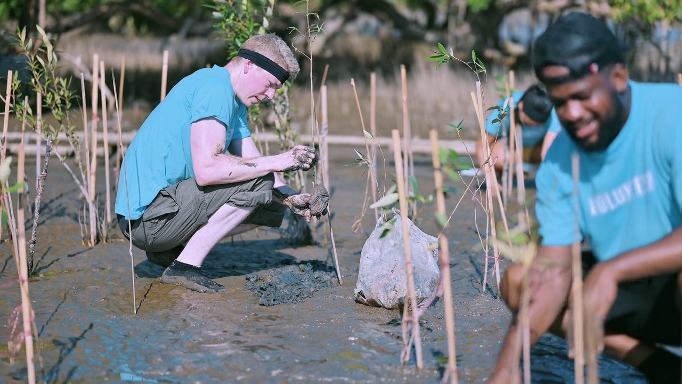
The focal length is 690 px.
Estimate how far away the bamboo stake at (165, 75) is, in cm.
437.5
